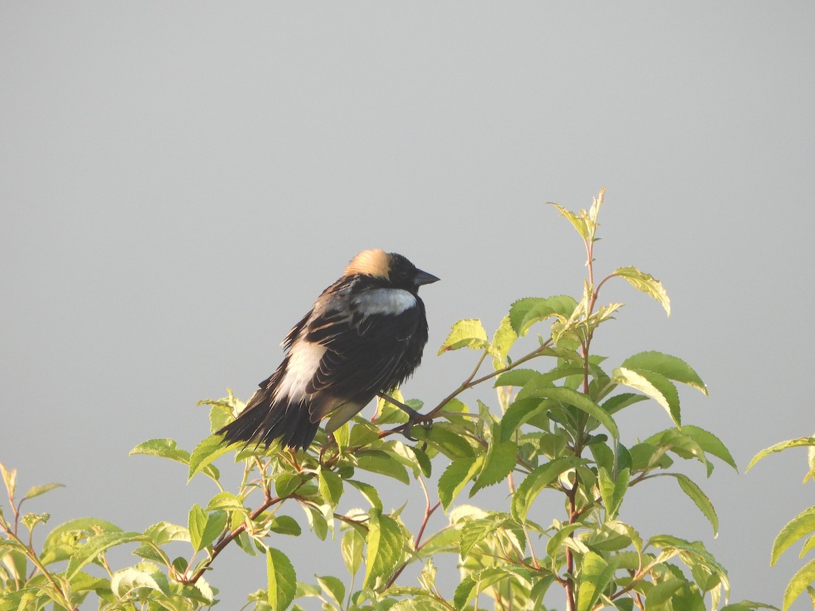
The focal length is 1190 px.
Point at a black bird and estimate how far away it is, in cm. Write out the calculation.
Location: (341, 353)
Edge pixels: (256, 444), (419, 269)
Size in pixels = √((419 − 256)² + (444 − 269)²) = 239 px
Real size ≈ 13.5 cm
Depth = focal length × real size / size in pixels = 1190 × 13.5 / 239 = 67.2 cm
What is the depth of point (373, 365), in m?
0.662
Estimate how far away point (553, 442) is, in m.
0.559
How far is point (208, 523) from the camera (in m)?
0.566
